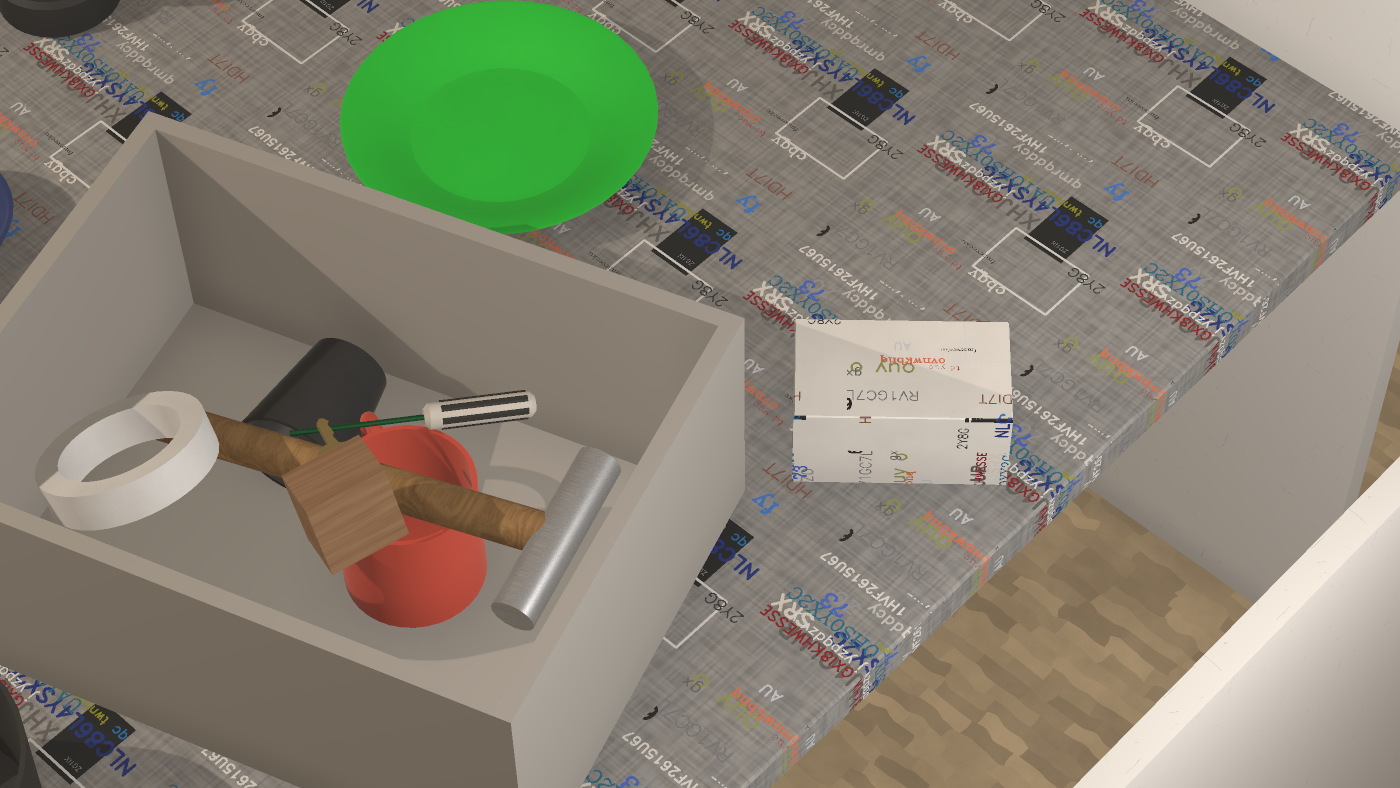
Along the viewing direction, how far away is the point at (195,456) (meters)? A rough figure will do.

1.8 meters

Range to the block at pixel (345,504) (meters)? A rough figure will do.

1.7 meters

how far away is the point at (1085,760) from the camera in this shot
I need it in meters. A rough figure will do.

2.5 meters

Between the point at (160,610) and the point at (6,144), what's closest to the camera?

the point at (160,610)

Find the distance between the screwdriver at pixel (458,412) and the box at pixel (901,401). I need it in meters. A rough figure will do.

0.3 meters

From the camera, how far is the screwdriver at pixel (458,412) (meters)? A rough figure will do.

1.8 meters

